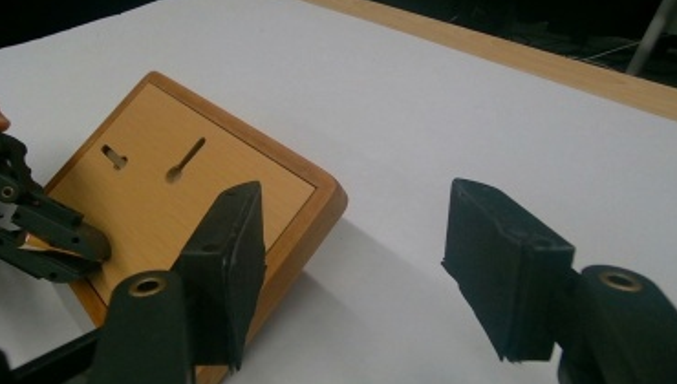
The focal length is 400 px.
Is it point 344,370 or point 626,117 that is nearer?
point 344,370

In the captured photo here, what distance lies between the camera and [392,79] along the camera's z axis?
0.37 metres

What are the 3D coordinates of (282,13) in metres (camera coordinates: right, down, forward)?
(-0.071, -0.227, 0.495)

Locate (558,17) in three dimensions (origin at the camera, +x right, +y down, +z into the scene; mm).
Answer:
(942, -749, 1710)

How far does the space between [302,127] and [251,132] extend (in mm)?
132

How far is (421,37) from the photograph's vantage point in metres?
0.45

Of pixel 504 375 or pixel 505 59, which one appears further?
pixel 505 59

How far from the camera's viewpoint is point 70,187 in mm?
224

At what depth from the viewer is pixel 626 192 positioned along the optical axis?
0.26m

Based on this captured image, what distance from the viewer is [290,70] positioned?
1.280 feet

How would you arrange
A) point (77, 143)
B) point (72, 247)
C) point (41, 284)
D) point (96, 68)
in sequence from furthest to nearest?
1. point (96, 68)
2. point (77, 143)
3. point (41, 284)
4. point (72, 247)

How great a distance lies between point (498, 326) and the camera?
0.261ft

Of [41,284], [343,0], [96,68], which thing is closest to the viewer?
[41,284]

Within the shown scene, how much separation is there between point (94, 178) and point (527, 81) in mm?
355

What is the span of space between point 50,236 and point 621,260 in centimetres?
29.1

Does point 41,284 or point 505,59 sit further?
point 505,59

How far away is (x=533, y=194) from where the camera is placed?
264 millimetres

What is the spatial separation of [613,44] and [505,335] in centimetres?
218.8

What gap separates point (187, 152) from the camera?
0.653 ft

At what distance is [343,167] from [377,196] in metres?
0.04

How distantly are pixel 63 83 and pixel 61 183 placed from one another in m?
0.21

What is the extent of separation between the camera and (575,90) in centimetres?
35.3

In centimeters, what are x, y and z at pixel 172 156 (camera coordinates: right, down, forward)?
(-8.6, -1.9, 20.3)
